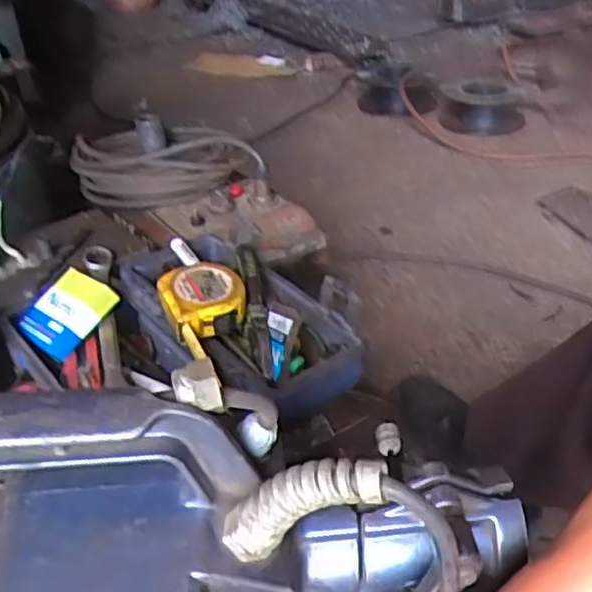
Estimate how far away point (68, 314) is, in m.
0.64
